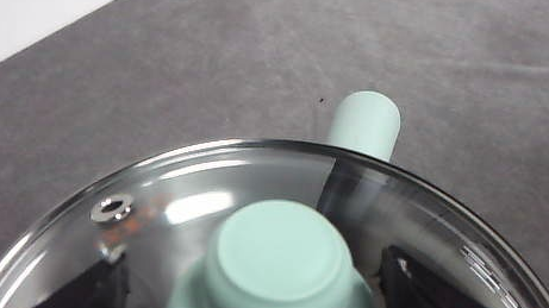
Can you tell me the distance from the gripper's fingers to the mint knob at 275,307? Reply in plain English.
Close to 0.021 m.
